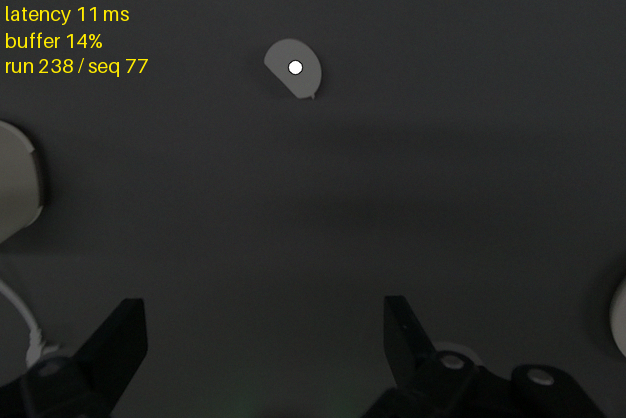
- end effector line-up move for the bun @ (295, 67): Right by 1.3 centimeters, then up by 14.3 centimeters.
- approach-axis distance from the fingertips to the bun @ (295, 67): 26.5 centimeters.
